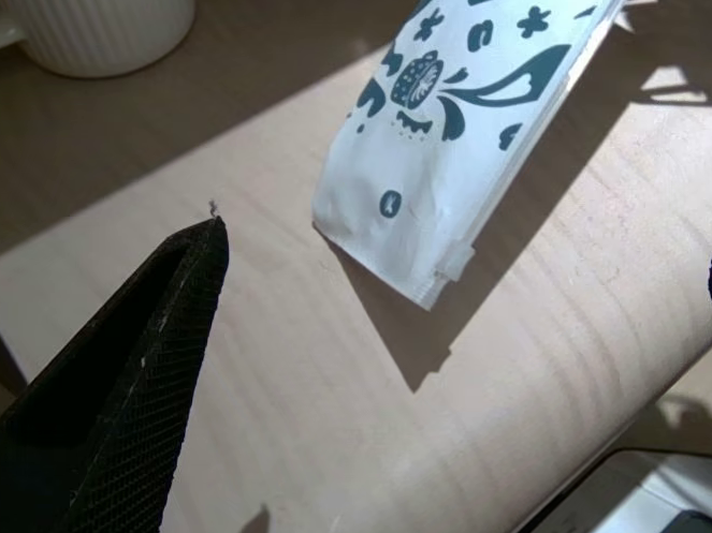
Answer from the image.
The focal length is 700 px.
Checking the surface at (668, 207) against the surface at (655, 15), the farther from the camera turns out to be the surface at (655, 15).
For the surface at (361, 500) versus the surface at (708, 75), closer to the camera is the surface at (361, 500).
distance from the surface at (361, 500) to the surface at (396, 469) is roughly 0.6 inches
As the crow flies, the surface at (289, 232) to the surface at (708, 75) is 9.0 inches.
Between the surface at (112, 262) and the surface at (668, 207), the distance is 9.3 inches.
